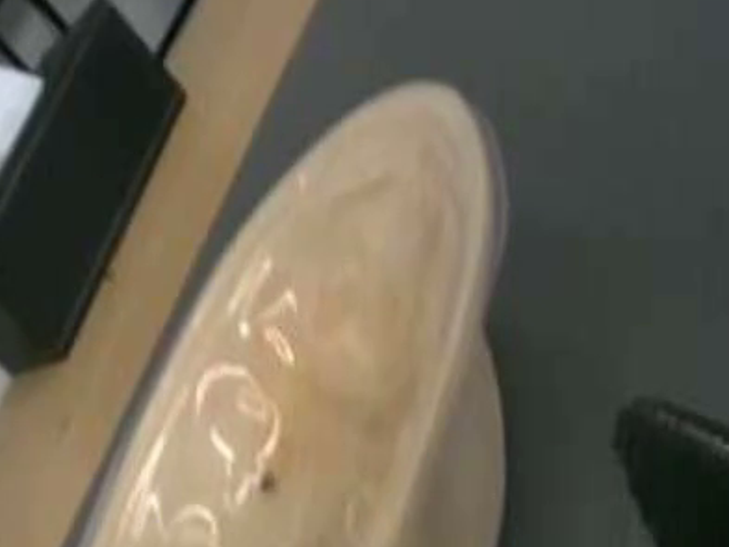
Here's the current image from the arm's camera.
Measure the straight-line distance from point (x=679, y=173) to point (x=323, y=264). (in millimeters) 104 mm.
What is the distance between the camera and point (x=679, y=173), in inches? 11.1 in.
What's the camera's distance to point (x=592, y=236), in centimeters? 29.5 cm.
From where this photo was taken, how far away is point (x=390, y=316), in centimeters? 28.4 cm.
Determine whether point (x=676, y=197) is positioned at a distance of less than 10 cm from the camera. No.
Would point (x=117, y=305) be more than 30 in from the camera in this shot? No.
